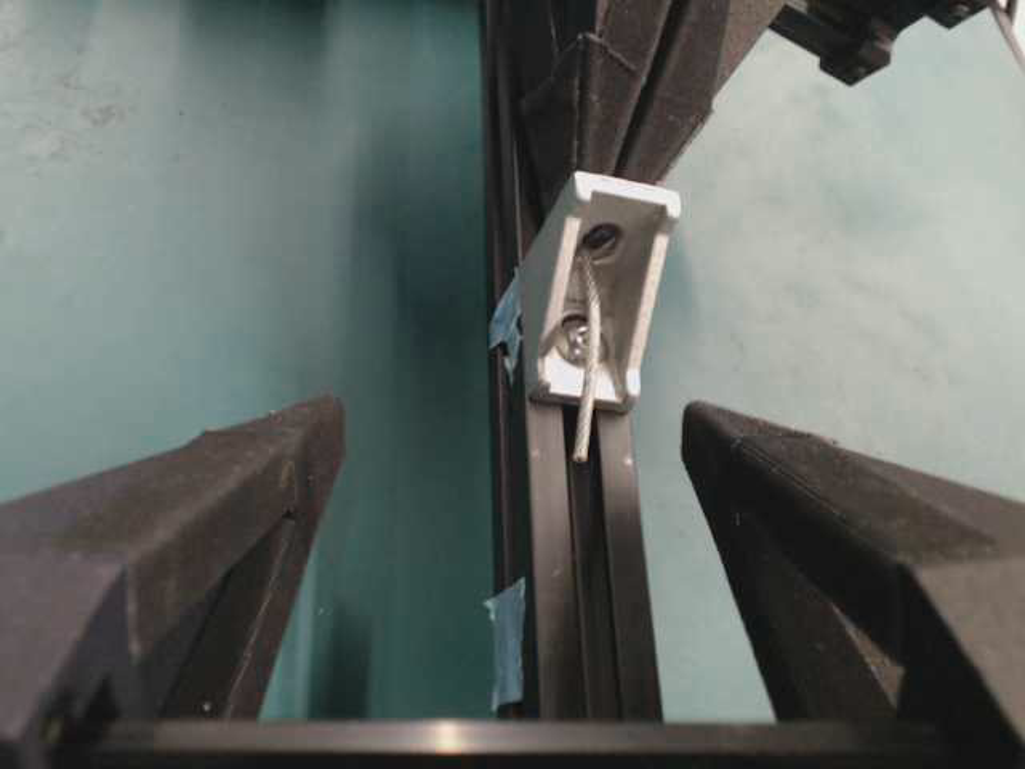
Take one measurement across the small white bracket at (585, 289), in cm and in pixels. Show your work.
Physical size ≈ 2.4 cm
Edge pixels: (521, 275), (654, 306)
Size in pixels = √((654 − 521)² + (306 − 275)²) = 137 px
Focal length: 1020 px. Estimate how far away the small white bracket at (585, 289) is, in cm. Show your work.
Depth = focal length × physical size / size in pixels = 1020 × 2.4 / 137 = 17.9 cm
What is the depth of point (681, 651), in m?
0.197
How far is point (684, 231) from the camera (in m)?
0.262
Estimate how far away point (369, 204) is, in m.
0.233
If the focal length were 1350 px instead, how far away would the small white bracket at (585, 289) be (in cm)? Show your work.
Depth = focal length × physical size / size in pixels = 1350 × 2.4 / 137 = 23.6 cm
